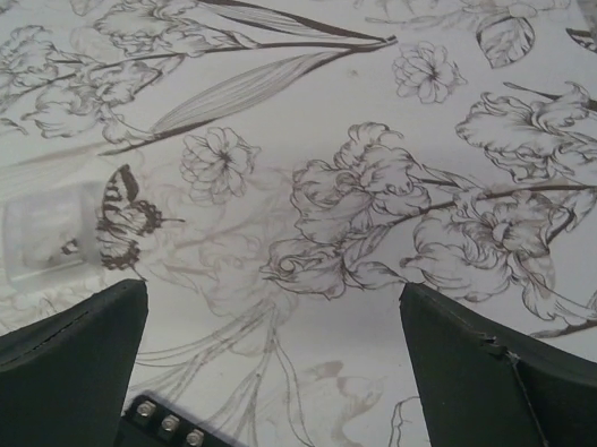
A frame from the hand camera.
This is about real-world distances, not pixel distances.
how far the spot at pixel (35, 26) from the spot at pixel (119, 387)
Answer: Looks like 38 cm.
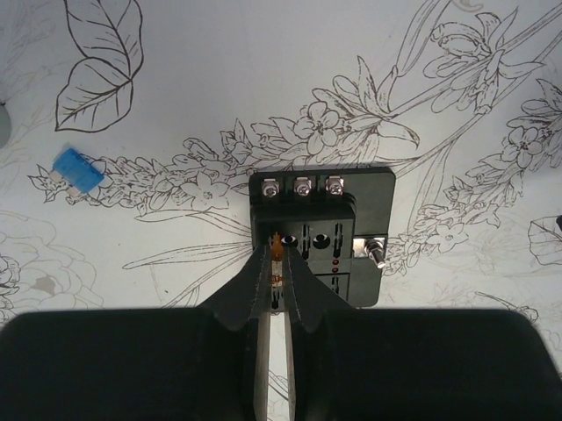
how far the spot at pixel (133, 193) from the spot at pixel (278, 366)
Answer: Looks like 11 cm.
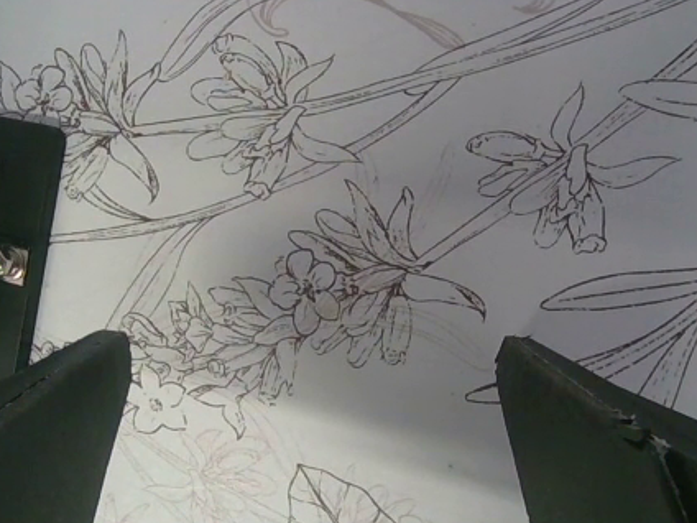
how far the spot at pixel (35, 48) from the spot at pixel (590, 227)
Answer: Looks like 17 cm.
